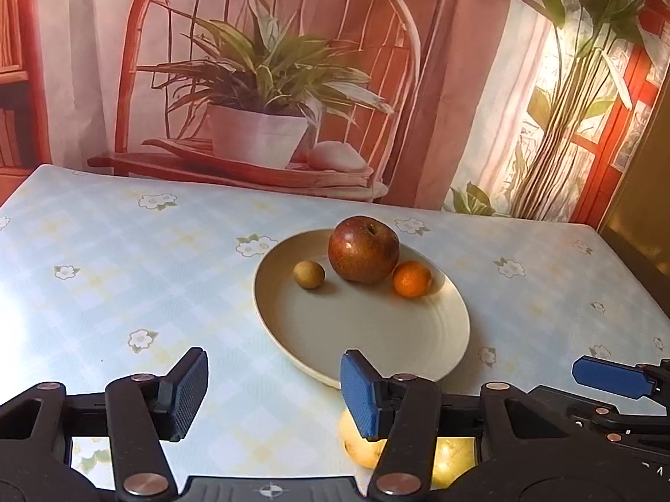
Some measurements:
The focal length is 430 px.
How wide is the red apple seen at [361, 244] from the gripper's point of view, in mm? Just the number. 67
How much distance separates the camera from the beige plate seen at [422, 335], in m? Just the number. 0.37
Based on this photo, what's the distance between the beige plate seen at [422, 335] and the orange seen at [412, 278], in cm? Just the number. 6
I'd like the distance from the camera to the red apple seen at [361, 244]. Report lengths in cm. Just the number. 38
